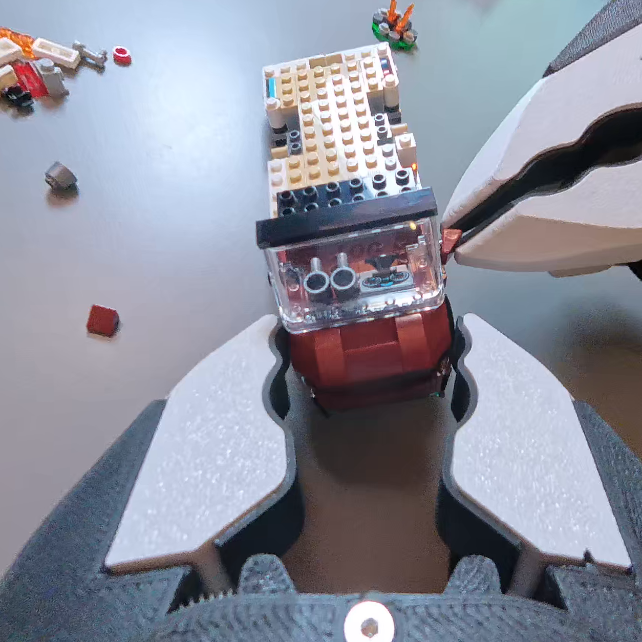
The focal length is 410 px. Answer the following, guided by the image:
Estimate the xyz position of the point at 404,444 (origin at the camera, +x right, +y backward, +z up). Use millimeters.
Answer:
(35, -161, -51)

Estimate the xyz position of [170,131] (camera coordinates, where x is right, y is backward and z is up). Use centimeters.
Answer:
(-6.7, -21.0, 8.7)

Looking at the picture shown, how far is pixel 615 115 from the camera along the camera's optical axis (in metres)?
0.12

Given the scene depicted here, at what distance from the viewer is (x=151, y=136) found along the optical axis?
20.7 centimetres

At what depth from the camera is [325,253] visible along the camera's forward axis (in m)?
0.12

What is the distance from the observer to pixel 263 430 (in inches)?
3.30

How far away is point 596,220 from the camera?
0.10 m

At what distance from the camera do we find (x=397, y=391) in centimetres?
12.9

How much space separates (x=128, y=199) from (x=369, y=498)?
156 millimetres

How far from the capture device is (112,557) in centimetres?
6.3

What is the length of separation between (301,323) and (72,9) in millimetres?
222

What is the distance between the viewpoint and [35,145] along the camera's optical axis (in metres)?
0.19

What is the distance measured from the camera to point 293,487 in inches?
2.84

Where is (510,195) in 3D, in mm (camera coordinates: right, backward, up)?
(59, -121, 37)
